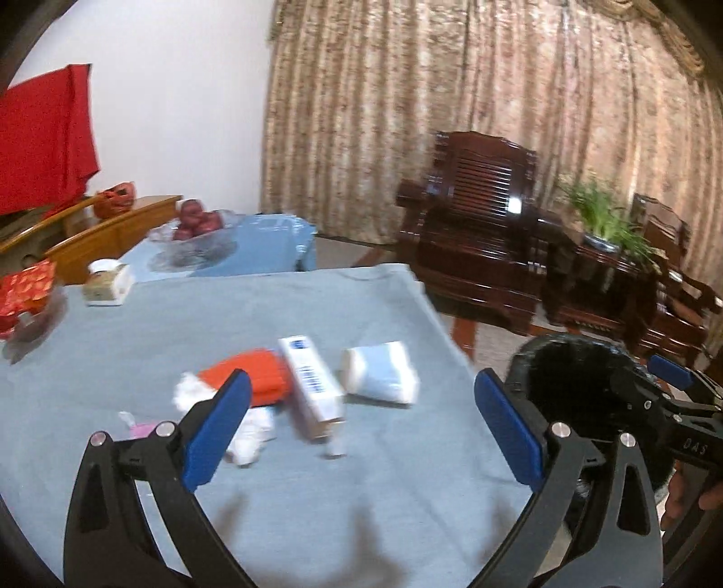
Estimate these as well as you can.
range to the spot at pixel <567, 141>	1.31 meters
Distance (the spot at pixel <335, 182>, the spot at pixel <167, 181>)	1.34 meters
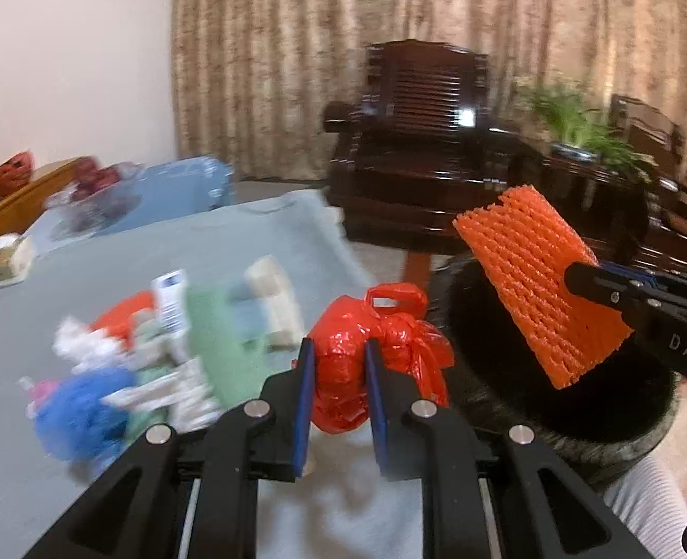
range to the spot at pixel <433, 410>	0.08 meters
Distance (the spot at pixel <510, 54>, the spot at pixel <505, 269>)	2.03 meters
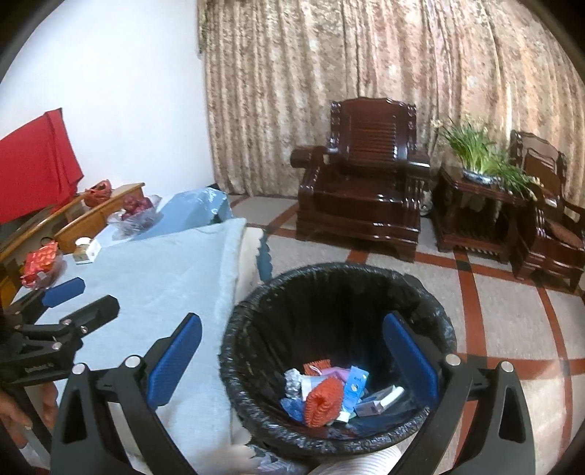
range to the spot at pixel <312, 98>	1.74 meters
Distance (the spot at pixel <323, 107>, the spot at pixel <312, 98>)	0.15 meters
